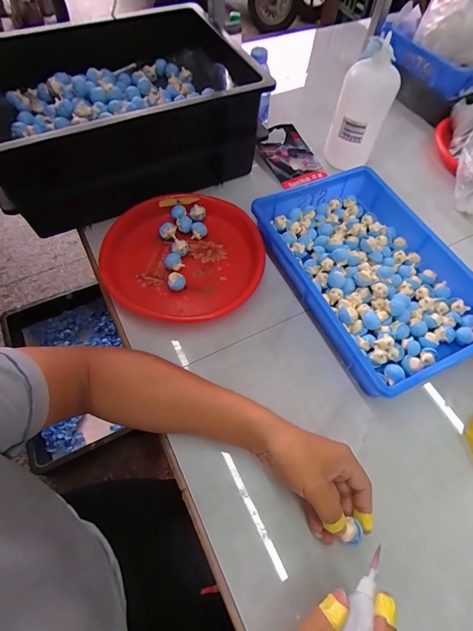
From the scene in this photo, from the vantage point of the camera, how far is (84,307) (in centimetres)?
125.6

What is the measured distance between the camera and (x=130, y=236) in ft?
1.861

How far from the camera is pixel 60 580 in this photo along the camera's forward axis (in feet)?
1.145

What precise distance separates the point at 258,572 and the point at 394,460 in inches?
8.30

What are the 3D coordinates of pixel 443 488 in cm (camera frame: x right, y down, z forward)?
(25.5, 21.4, 42.1)

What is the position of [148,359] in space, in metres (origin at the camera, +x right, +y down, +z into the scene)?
(-0.106, 0.053, 0.414)

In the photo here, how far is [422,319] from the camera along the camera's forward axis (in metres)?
0.511

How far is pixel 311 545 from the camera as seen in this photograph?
0.384m

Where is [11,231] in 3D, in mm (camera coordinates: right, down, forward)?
(-964, -360, 1460)

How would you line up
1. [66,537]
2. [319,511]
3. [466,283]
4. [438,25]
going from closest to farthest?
[319,511] < [66,537] < [466,283] < [438,25]

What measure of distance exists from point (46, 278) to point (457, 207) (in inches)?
53.83

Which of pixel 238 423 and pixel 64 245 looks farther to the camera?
pixel 64 245

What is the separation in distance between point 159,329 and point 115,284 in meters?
0.101

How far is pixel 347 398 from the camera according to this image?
475mm

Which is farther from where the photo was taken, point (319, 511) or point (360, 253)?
point (360, 253)

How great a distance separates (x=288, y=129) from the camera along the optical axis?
2.288ft

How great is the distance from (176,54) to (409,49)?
50.3 centimetres

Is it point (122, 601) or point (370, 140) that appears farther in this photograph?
point (370, 140)

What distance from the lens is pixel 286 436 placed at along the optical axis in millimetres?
364

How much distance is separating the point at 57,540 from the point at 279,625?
0.824 feet

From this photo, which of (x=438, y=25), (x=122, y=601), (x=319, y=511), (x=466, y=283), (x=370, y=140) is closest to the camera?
(x=319, y=511)

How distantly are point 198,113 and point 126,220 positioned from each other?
0.654 feet

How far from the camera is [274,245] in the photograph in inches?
22.62
